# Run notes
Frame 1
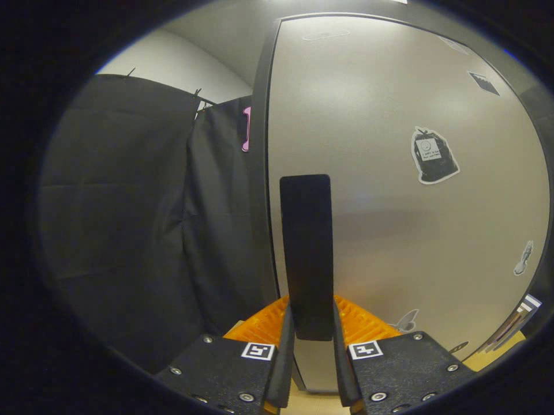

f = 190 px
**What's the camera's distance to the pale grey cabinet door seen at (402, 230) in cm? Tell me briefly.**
Maybe 11.2 cm.

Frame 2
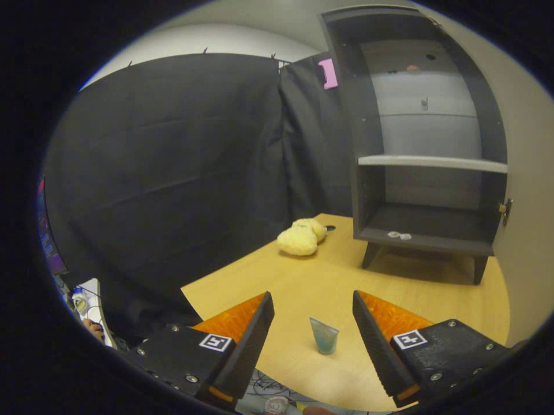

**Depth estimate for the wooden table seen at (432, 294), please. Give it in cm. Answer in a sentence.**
Its depth is about 26.9 cm.

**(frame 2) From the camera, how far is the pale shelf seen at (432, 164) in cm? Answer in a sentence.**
The pale shelf seen at (432, 164) sits about 23.5 cm away.

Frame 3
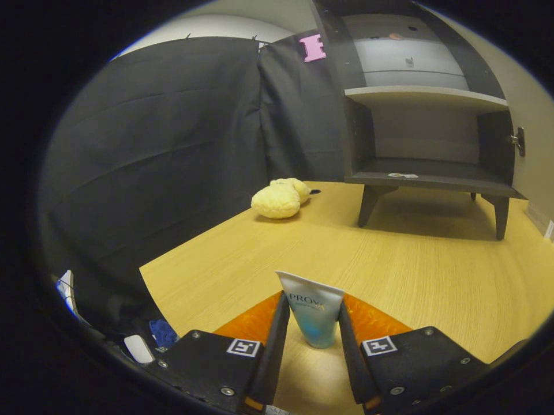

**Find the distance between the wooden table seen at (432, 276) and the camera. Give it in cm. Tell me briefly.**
Maybe 19.2 cm.

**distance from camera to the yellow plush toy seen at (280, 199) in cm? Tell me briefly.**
Looks like 46.0 cm.

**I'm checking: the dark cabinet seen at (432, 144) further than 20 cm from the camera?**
Yes.

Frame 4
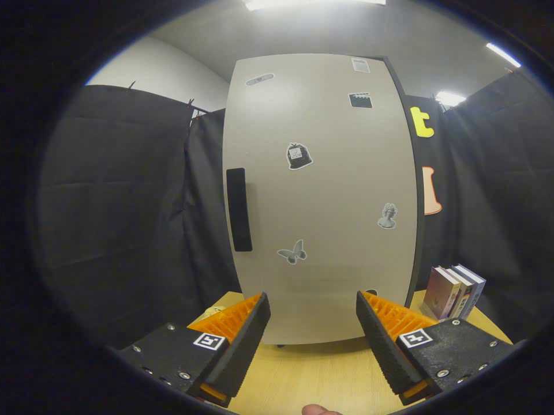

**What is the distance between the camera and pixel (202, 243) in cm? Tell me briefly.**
103.9 cm from the camera.

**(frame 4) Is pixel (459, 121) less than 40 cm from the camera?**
No.

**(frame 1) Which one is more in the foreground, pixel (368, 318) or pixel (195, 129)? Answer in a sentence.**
It looks like pixel (368, 318) is nearer.

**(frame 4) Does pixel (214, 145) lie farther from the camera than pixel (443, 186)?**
Yes.

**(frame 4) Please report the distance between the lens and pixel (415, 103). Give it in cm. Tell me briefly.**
About 78.1 cm from the camera.

